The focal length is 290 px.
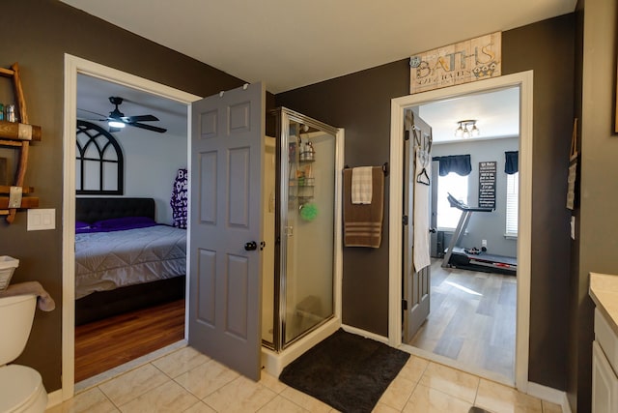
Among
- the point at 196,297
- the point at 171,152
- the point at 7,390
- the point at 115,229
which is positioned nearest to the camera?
the point at 7,390

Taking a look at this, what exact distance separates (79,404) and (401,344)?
2.30 meters

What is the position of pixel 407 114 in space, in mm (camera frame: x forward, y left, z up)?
(2480, -852, 790)

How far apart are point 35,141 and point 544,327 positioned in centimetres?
331

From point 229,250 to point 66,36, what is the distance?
167 centimetres

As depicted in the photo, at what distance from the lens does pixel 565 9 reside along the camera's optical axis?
5.66ft

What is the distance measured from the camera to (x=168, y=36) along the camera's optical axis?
2078mm

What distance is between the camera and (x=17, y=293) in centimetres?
146

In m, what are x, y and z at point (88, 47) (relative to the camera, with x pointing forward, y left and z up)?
(1.84, 1.41, 1.01)

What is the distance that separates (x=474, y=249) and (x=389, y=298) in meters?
4.11

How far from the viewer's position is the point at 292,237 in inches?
95.0

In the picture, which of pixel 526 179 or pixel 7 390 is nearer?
pixel 7 390

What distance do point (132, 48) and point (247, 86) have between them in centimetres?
87

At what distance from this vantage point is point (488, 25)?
1.91 metres

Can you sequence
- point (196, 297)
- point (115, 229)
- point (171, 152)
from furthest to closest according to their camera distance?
point (171, 152), point (115, 229), point (196, 297)

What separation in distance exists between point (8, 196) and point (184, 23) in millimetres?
1456

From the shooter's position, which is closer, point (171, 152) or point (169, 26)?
point (169, 26)

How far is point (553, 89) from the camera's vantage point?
182 centimetres

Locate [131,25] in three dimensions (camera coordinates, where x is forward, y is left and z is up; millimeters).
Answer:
(1952, 1200, 1223)

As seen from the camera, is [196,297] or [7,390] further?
[196,297]

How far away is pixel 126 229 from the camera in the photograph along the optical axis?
434 centimetres

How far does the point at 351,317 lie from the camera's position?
2.71 m

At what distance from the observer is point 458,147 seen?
609 cm
